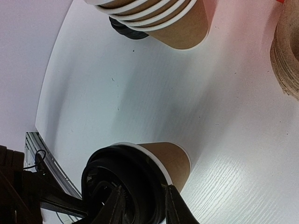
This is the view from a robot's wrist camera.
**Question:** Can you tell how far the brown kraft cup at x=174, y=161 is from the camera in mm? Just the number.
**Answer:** 158

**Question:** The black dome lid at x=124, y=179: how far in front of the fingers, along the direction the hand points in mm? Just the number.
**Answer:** 17

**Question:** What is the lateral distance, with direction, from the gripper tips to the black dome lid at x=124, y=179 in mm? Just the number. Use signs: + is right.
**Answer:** -15

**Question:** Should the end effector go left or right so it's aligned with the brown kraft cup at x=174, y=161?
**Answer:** right

